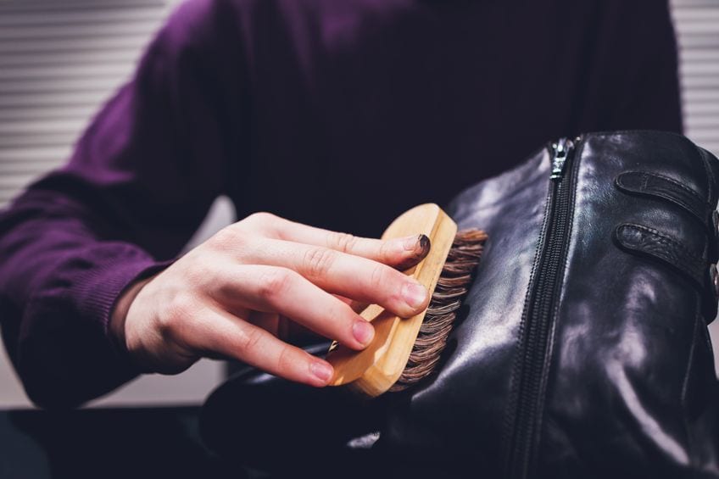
Q1. Depth of the wooden brush handle from the viewer?
A1. 42.3 cm.

Q2. Estimate the distance from the camera to the zipper.
A2. 40.4 cm.

Q3. Say the depth of the shoe brush.
A3. 44.0 cm.

Q4. Are the camera and point (135, 281) less than 30 cm apart? (yes/no)
A4. No.

Q5. How far is point (462, 251) from me, looking through this camera?
A5. 47.8 cm.

Q6. What's the as-the-crow-flies distance from the zipper at (541, 314) to the shoe brush at (424, 329)?
A6. 6.9 cm.

Q7. How far is the wooden brush handle at (387, 324) located from point (462, 251)?
A7. 8.3 cm.

Q8. How far is point (642, 259) from me, looking through this camera?
A8. 40.8 cm.

